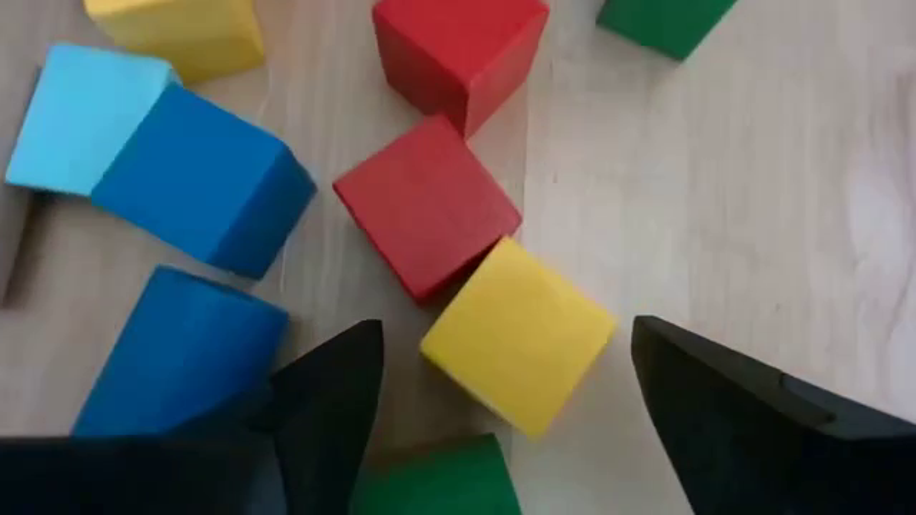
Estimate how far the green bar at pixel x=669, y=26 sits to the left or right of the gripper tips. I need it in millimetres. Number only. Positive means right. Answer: +47
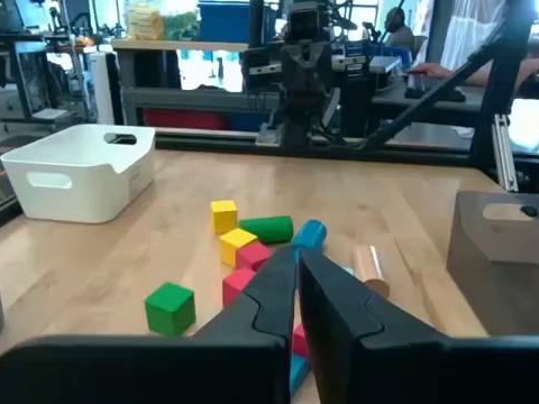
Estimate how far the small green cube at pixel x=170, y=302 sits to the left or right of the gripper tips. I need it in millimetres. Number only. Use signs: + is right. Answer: -84
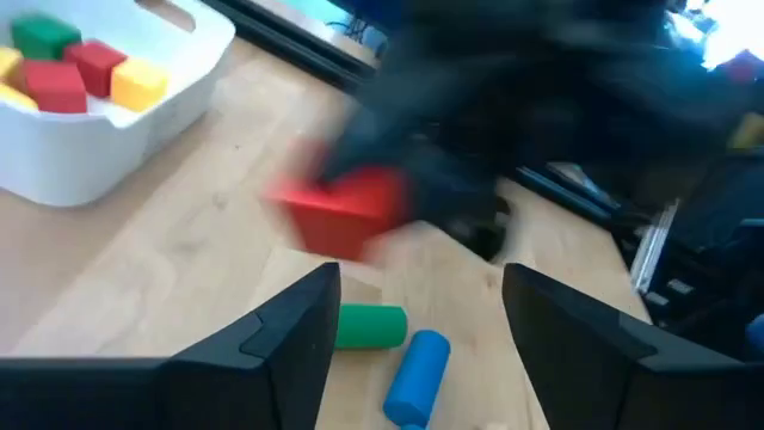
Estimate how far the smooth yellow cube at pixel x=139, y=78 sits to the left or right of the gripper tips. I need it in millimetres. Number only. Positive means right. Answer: -204
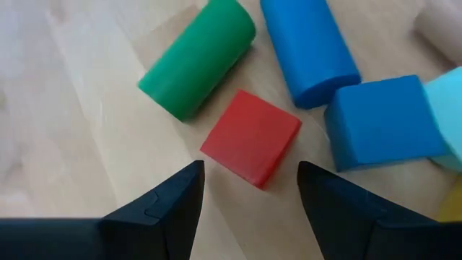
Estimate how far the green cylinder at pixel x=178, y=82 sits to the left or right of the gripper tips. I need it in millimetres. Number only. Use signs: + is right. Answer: -35
